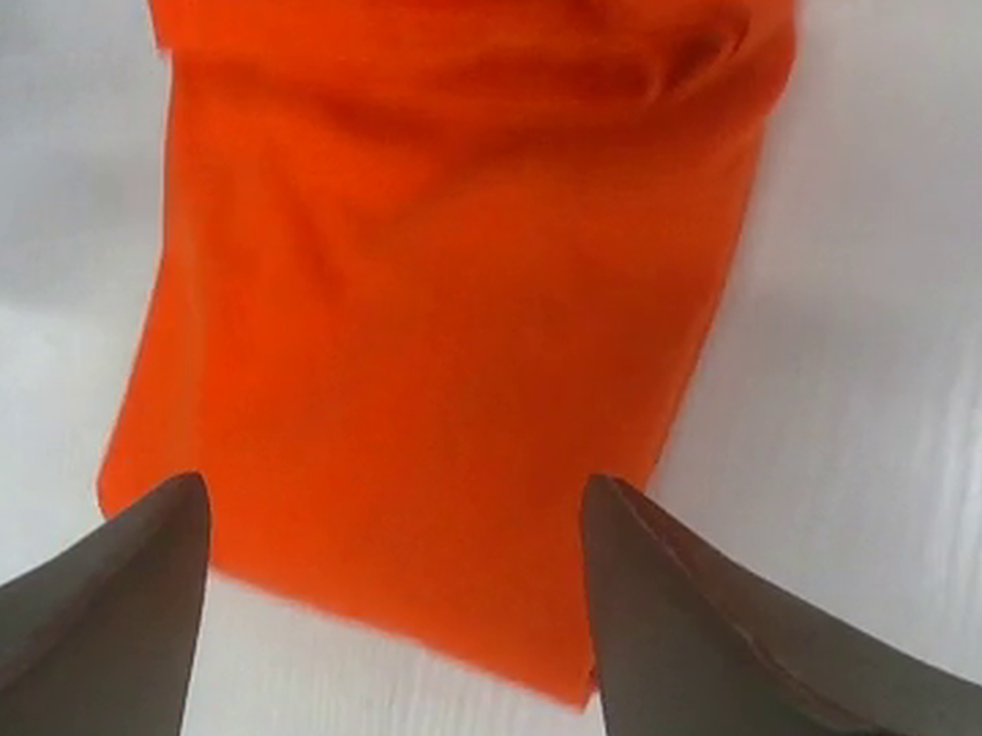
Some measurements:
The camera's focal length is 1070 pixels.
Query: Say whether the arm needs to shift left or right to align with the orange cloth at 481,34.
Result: right
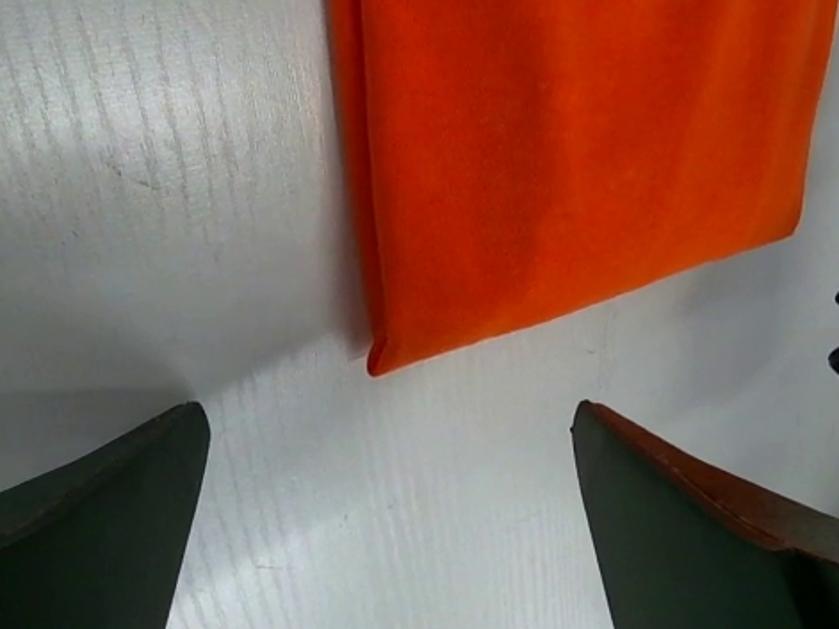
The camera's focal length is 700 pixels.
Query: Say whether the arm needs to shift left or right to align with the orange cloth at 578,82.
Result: right
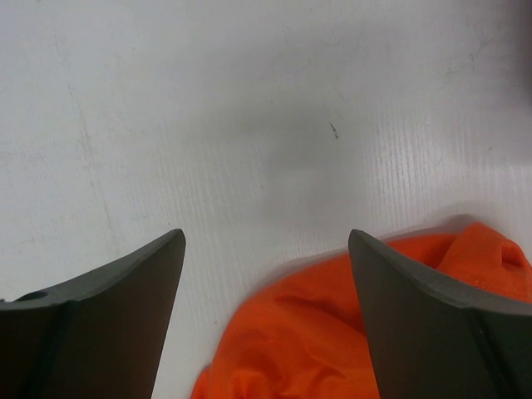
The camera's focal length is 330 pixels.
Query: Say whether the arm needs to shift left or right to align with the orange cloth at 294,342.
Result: right
